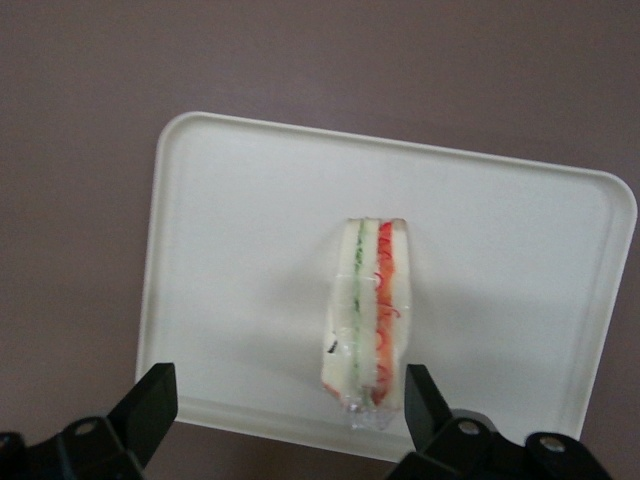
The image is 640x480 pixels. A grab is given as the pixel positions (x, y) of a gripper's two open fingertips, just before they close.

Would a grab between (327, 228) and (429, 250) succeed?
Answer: No

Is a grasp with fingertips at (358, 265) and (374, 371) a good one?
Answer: No

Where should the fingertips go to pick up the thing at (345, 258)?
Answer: [[314, 306], [422, 323]]

